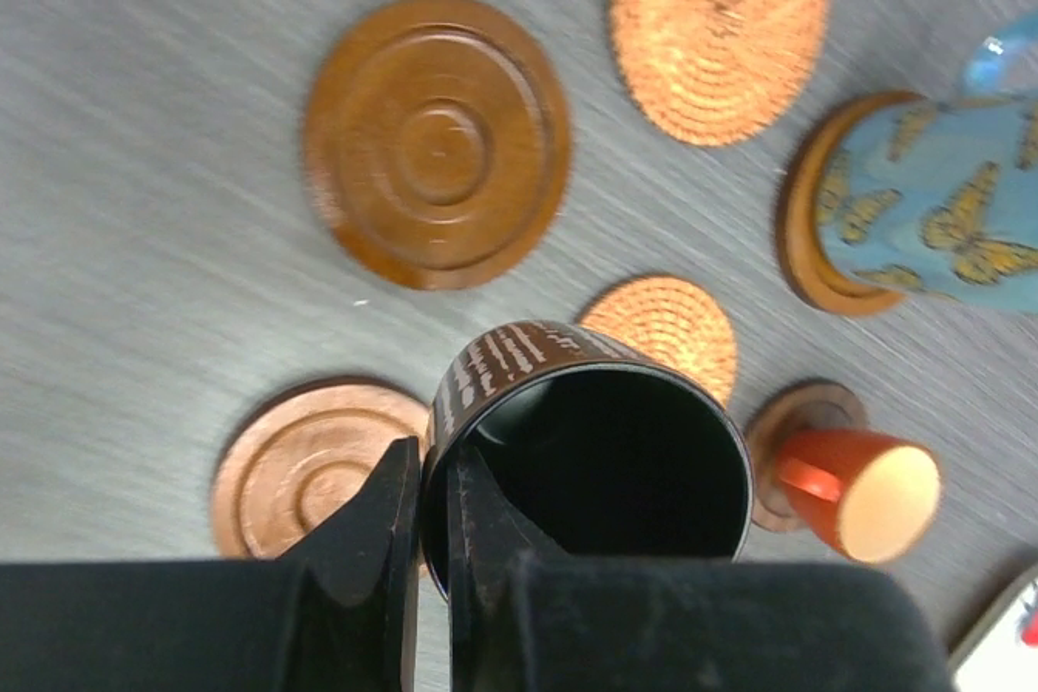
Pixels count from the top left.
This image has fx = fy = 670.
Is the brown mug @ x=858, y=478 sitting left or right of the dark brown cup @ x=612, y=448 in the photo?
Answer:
right
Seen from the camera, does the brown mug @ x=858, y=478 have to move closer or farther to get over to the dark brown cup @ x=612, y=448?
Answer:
closer
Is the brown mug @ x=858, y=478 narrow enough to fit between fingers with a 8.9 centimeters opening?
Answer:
yes
